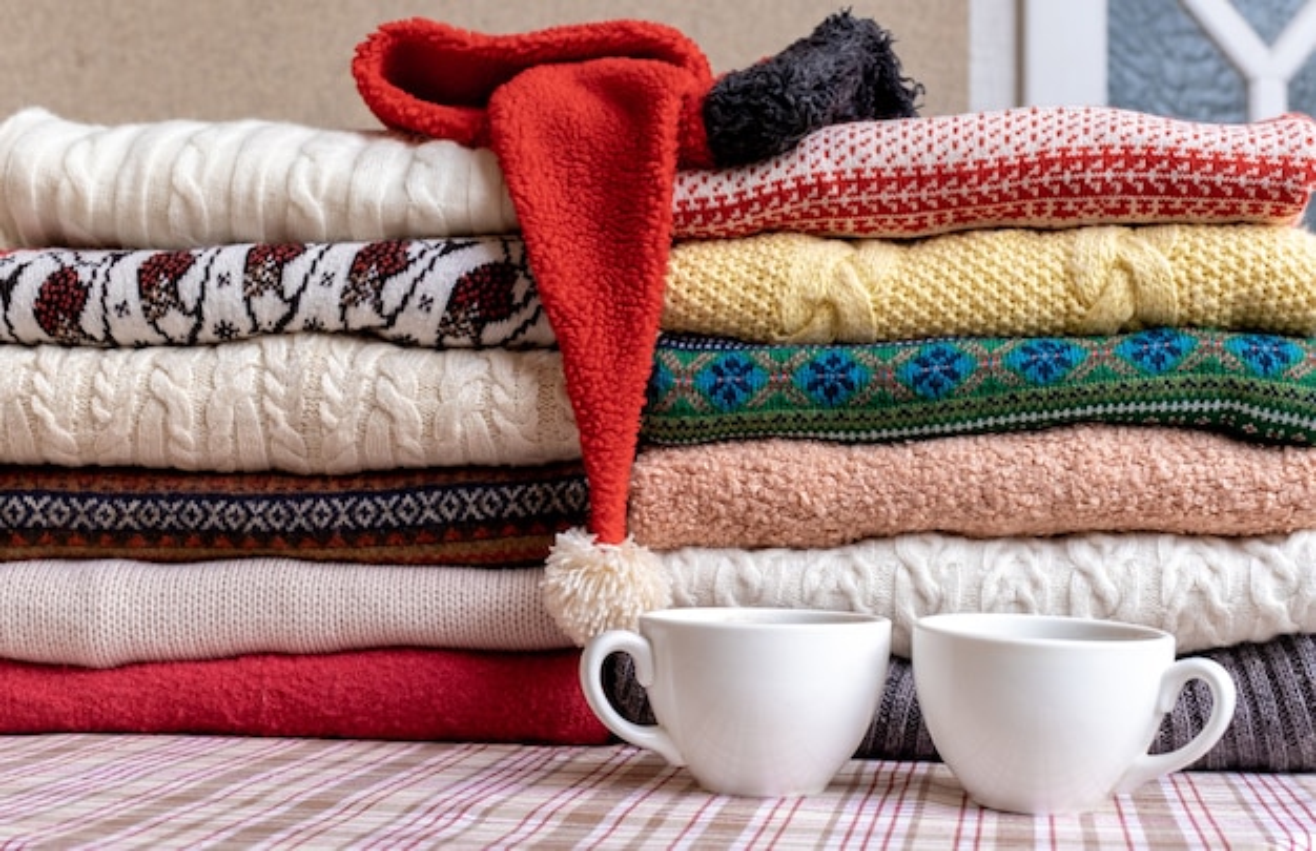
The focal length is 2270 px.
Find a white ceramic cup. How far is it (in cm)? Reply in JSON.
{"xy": [1054, 707], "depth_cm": 81.2}
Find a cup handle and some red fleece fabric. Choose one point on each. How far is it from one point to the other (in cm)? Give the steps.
Cup handle: at (1207, 730), depth ~ 83.0 cm
Red fleece fabric: at (568, 188), depth ~ 98.2 cm
Gap in the image plane ~ 32.1 cm
Depth gap = 98.2 - 83.0 = 15.2 cm
Total distance = sqrt(gap in the image plane**2 + depth gap**2) = sqrt(32.1**2 + 15.2**2) = 35.5 cm
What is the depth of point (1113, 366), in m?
0.926
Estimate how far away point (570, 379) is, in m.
0.951
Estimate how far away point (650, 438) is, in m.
0.970
